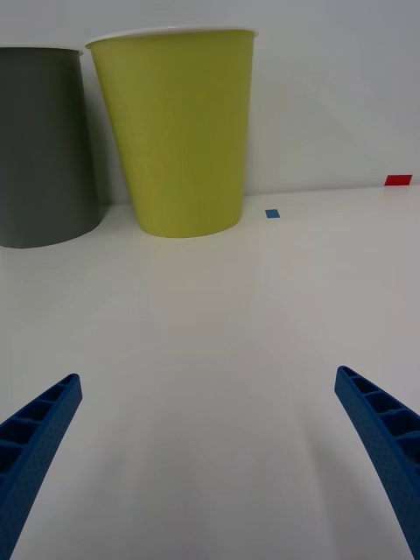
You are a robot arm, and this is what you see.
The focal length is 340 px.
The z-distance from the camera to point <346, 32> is 48.9 centimeters.
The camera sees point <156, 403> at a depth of 22.5 centimeters.
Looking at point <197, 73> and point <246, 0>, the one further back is point <246, 0>.
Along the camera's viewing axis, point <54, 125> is 41.9 centimeters out.
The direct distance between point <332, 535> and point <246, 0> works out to 59.2 centimeters.
